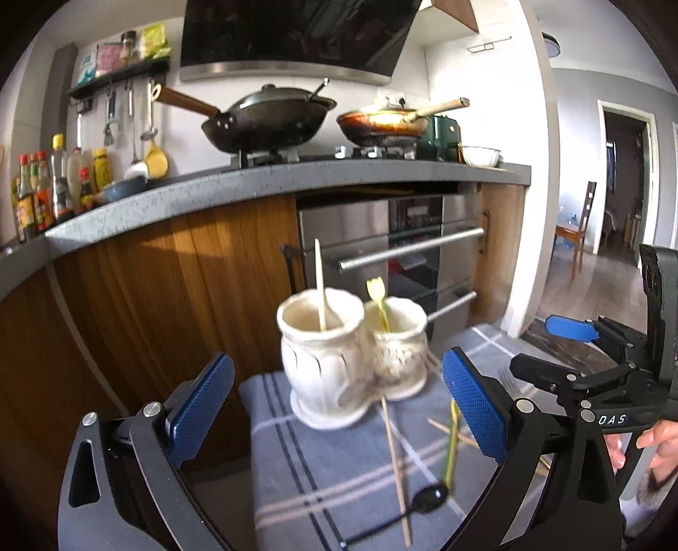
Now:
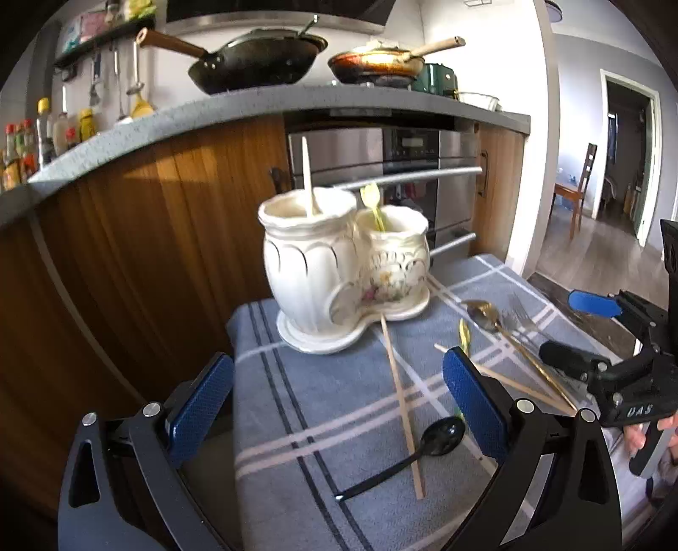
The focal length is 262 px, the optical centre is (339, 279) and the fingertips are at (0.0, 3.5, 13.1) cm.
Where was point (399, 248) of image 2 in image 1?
[400, 345]
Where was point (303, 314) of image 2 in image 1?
[315, 402]
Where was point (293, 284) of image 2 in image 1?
[308, 381]
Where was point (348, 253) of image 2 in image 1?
[355, 358]
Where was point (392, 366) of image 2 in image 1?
[389, 440]
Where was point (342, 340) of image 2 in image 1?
[347, 418]
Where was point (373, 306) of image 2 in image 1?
[375, 389]
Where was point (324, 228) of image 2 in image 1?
[335, 340]
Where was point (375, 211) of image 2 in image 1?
[379, 304]
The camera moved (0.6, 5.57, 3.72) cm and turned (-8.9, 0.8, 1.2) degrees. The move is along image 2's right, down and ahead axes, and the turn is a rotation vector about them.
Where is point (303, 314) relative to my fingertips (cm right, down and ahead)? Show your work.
In image 1: (315, 402)
Lens distortion: too large to triangulate
Depth ≈ 22.9 cm
Right of the camera = (x - centre x) · depth / focal length = (303 - 339) · 22.9 / 262 = -3.1 cm
Down from the camera = (y - centre y) · depth / focal length = (314 - 279) · 22.9 / 262 = 3.1 cm
Offset = (right, down, depth) - fingertips = (-3.1, 3.1, 22.9) - (0.0, 3.5, 13.1) = (-3.1, -0.4, 9.8) cm
If I closed now, would that point be between the fingertips? no
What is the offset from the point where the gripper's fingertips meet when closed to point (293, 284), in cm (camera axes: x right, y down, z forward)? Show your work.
In image 1: (308, 381)
Lens distortion: too large to triangulate
Depth ≈ 21.0 cm
Right of the camera = (x - centre x) · depth / focal length = (293 - 339) · 21.0 / 262 = -3.7 cm
Down from the camera = (y - centre y) · depth / focal length = (284 - 279) · 21.0 / 262 = 0.4 cm
Offset = (right, down, depth) - fingertips = (-3.7, 0.4, 21.0) - (0.0, 3.5, 13.1) = (-3.7, -3.1, 7.9) cm
If I closed now, would that point be between the fingertips? no
